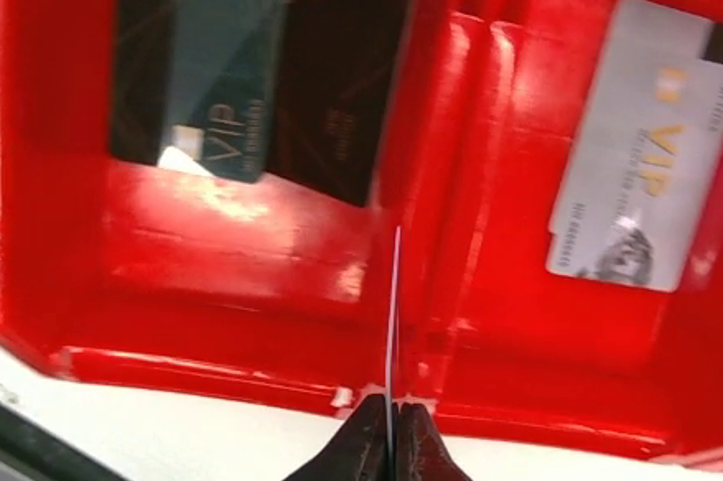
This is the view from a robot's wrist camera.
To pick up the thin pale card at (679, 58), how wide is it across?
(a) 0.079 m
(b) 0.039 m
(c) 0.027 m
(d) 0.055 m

(d)

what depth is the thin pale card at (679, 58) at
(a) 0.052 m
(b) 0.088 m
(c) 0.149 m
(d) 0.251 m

(d)

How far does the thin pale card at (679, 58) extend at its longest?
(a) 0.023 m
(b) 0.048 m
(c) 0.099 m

(c)

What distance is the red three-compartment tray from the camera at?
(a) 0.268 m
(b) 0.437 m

(a)

